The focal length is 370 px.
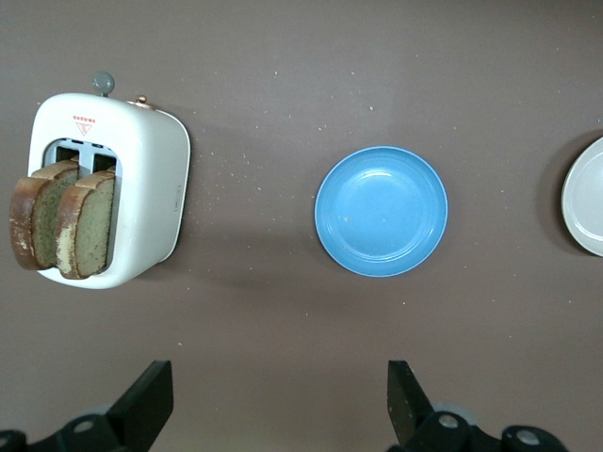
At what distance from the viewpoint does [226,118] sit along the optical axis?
54.4cm

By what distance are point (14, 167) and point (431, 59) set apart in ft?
2.141

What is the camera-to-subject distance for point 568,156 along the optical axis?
553 millimetres

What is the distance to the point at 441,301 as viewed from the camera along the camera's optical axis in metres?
0.599

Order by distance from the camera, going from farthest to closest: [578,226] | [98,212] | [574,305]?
[574,305] → [578,226] → [98,212]

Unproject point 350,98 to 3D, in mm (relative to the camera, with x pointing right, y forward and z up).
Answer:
(67, 538, 195)

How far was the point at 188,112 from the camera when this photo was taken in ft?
1.780

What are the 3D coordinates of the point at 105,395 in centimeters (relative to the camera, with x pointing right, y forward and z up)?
(-34.9, 63.6, -29.2)

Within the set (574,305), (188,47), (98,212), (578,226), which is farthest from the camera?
(574,305)

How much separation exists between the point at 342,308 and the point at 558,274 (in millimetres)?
355

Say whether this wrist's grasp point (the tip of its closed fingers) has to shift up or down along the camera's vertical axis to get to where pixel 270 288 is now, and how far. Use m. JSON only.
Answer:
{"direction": "down", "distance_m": 0.033}

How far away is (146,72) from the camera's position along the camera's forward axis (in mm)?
532

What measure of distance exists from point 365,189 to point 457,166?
146mm

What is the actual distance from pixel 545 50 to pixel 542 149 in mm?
141

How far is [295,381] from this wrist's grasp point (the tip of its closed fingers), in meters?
0.505

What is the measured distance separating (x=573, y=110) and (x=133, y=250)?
645 millimetres

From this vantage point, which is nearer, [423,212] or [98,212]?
[98,212]

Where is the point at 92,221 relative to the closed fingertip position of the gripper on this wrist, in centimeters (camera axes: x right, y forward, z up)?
(-20.8, 21.0, 7.1)

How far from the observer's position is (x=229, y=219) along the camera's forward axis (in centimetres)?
57.4

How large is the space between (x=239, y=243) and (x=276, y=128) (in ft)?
0.613

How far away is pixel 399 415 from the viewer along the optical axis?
0.133 meters

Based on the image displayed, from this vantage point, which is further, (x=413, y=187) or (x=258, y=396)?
(x=258, y=396)

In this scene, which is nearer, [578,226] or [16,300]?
[578,226]

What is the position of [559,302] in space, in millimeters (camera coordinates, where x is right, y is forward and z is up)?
(421, 598, -120)

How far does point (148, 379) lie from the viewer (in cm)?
13.1

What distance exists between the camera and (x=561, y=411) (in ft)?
2.083

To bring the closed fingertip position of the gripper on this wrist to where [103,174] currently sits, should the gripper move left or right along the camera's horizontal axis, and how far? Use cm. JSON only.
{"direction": "left", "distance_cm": 20.9}
